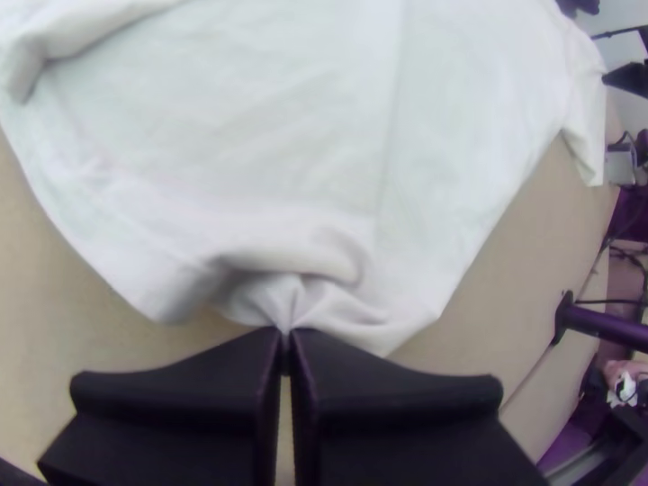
Input: ok so pixel (71, 270) and pixel (364, 24), which one is further away from the camera in this shot
Output: pixel (364, 24)
Input: Work out how far pixel (71, 270) is from pixel (364, 24).
Output: about 19.9 centimeters
Input: How far off is pixel (286, 88) from whoever took this picture?
Output: about 13.2 centimeters
Input: Kindly provide the distance between pixel (286, 88) and pixel (297, 35).
Output: about 3.4 centimeters
Input: Pixel (351, 213) from pixel (135, 265), distance?
Output: about 9.9 centimeters
Input: What's the additional depth of pixel (297, 35) compared with pixel (135, 265)?
Output: about 2.9 centimeters
Input: Tell me the distance between the camera and pixel (351, 213).
Output: about 14.9 centimeters
